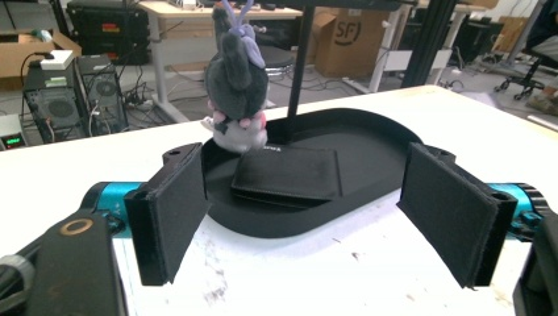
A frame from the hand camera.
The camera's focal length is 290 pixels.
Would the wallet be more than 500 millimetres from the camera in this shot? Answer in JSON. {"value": false}
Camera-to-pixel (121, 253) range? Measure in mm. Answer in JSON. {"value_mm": 225}
